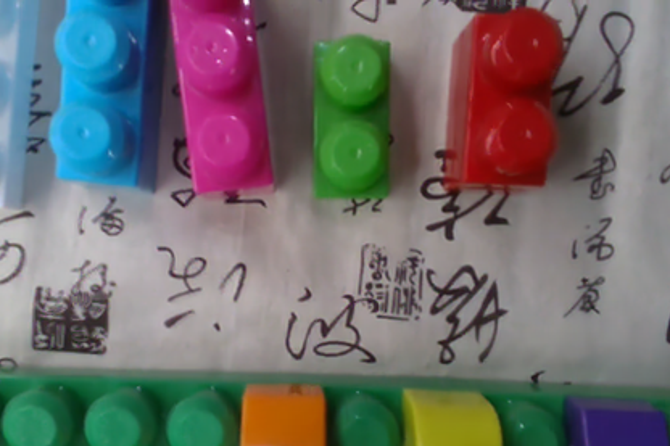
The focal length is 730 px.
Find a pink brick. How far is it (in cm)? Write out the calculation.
Location: (219, 45)
Edges: (182, 100), (261, 91)
Apparent size = sqrt((261 - 182)^2 + (100 - 91)^2) = 80 px
Physical size ≈ 2.9 cm
Depth = focal length * physical size / apparent size = 730 * 2.9 / 80 = 26.5 cm
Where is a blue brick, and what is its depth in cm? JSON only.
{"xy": [105, 128], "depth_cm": 25.5}
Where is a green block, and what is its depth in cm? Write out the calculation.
Location: (351, 58)
Edges: (351, 36), (351, 197)
Apparent size = 197 - 36 = 161 px
Physical size ≈ 6.0 cm
Depth = focal length * physical size / apparent size = 730 * 6.0 / 161 = 27.2 cm
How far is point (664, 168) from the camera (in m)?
0.311
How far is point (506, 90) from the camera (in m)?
0.265
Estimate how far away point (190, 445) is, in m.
0.280
